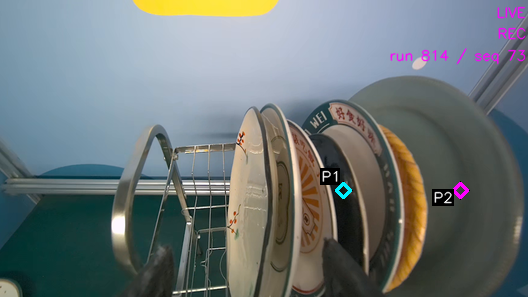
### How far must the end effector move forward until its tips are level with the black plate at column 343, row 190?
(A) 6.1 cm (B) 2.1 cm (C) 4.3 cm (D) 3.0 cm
A

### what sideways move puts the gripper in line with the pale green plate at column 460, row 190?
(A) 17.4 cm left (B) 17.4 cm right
B

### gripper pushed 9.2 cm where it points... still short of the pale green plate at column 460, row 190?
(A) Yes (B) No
B

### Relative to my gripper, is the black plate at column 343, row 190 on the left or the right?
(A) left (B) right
B

